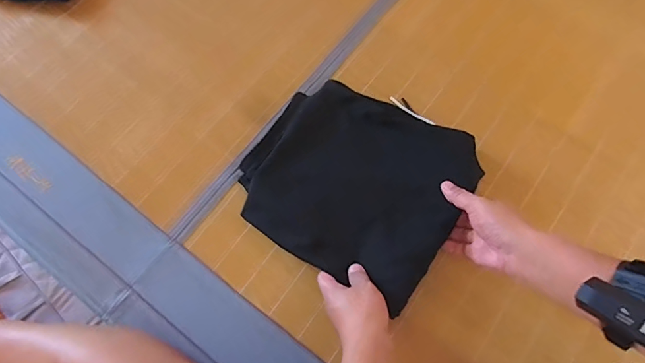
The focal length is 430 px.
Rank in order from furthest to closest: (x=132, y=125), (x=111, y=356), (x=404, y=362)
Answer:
(x=132, y=125)
(x=404, y=362)
(x=111, y=356)

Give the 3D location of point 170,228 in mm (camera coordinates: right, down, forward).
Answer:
(-221, 68, 625)

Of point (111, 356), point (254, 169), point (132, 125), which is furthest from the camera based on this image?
point (132, 125)

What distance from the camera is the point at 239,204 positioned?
63.3cm

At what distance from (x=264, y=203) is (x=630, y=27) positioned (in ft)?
2.482

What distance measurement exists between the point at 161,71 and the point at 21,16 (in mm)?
288

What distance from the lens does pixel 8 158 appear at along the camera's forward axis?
657 millimetres

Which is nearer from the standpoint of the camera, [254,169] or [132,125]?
[254,169]

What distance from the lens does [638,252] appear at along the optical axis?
0.611 metres

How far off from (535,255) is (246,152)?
405mm

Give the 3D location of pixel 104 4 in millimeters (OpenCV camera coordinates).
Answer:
(-388, -314, 768)

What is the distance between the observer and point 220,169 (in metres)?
0.653

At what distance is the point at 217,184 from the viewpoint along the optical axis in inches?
25.43

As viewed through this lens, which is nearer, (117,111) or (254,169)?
(254,169)

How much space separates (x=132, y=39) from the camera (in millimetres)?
746

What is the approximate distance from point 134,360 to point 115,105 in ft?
1.342

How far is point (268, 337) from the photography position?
57.6cm

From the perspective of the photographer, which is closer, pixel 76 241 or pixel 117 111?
pixel 76 241

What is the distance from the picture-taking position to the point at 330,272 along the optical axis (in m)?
0.563

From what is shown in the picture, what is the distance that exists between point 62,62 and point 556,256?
2.601ft

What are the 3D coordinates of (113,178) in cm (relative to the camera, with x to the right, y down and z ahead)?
(-31.5, -0.4, 65.0)

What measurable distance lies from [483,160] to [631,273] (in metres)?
0.273

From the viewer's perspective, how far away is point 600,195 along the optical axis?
63.0 cm
